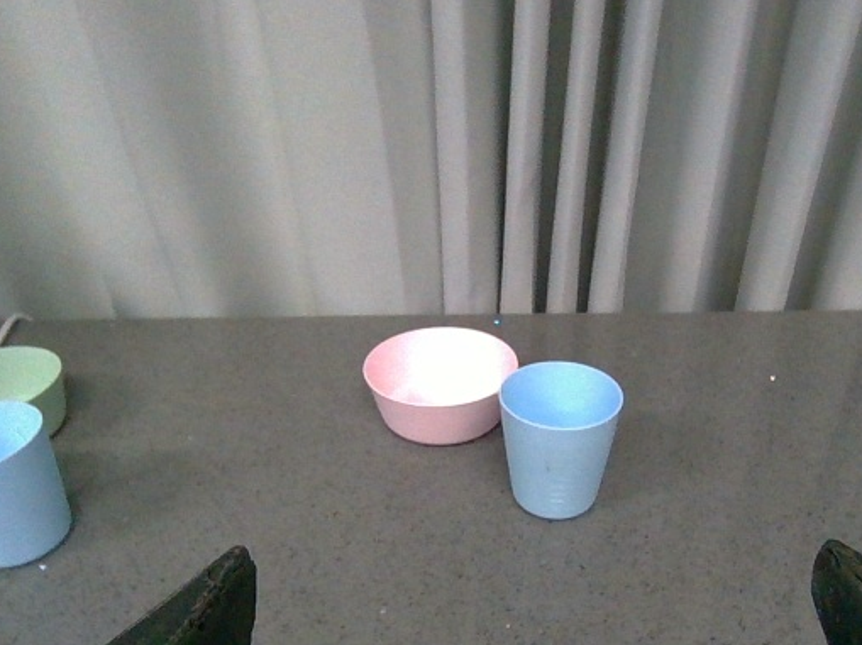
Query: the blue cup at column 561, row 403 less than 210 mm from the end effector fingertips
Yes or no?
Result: No.
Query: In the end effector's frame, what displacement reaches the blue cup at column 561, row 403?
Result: Right by 49 mm / down by 156 mm / forward by 325 mm.
